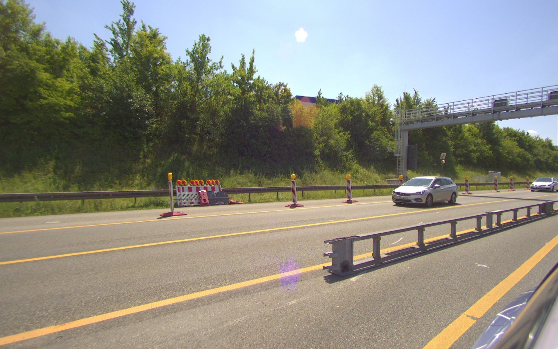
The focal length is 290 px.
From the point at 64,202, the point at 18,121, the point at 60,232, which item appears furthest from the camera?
the point at 18,121

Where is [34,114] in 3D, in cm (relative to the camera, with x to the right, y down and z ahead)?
(-1354, -306, 1621)

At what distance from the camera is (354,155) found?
3109 centimetres

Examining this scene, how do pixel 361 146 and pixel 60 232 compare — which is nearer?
pixel 60 232

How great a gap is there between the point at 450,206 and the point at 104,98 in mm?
20045

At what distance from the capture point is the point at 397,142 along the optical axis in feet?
108

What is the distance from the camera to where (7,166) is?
46.7 feet

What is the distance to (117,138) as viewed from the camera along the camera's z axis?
1849 centimetres

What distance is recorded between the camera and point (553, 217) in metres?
10.5

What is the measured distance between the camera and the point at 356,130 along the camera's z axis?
33.1 metres

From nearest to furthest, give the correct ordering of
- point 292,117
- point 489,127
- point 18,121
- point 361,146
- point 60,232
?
point 60,232, point 18,121, point 292,117, point 361,146, point 489,127

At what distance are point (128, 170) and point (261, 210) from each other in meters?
9.65

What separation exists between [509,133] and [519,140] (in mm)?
4284

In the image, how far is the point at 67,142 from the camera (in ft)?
56.8

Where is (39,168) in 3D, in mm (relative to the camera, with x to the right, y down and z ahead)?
(-12260, -141, 14968)

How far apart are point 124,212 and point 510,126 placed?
84.6 m

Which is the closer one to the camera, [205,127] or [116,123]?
[116,123]

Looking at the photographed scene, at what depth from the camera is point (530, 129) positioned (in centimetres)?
7405

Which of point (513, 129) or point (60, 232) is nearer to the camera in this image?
point (60, 232)

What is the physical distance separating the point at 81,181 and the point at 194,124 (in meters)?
9.49

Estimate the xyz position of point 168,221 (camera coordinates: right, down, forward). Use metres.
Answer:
(-3.40, 1.53, 9.17)

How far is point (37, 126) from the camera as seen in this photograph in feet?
53.6

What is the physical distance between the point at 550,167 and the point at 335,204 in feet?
274
